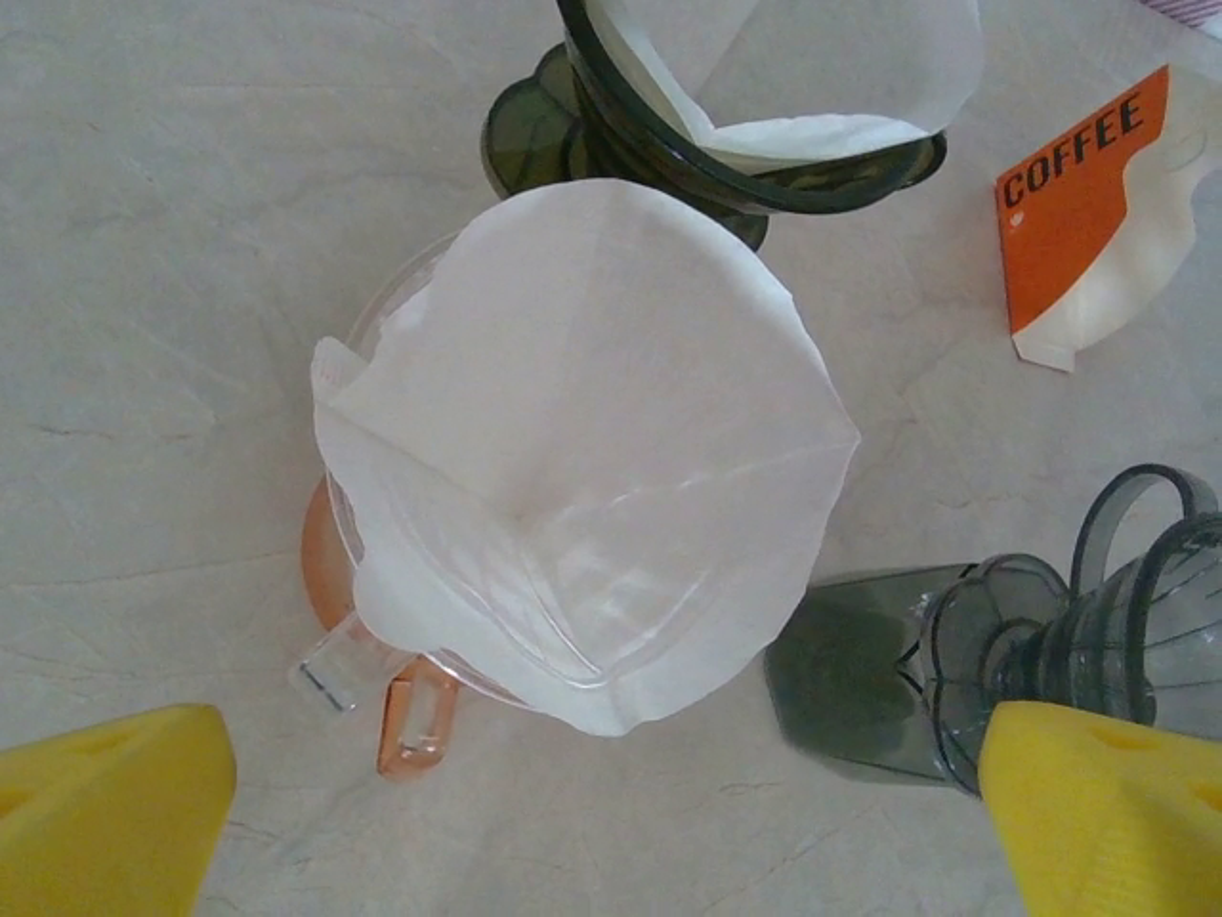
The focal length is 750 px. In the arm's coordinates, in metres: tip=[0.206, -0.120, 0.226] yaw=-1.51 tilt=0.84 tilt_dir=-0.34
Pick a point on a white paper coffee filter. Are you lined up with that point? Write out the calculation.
White paper coffee filter: pixel (587, 459)
Going straight down, the gripper lands at: (398, 717)
Offset right in the picture ≈ 0.027 m
Offset up in the picture ≈ 0.060 m
Picture right, in the arm's axes = (cos(yaw), sin(yaw)) = (cos(-1.51), sin(-1.51)) = (0.061, -0.998)
Picture up, in the arm's axes = (-sin(yaw), cos(yaw)) = (0.998, 0.061)
Move = offset right * picture right + offset up * picture up = 0.027 * (0.061, -0.998) + 0.060 * (0.998, 0.061) = (0.062, -0.023) m
New position = tip + move = (0.206, -0.120) + (0.062, -0.023) = (0.268, -0.143) m
Length of the move = sqrt(0.062^2 + (-0.023)^2) = 0.066 m
Lined up (within 0.02 m)? 0.066 >= 0.02, so no
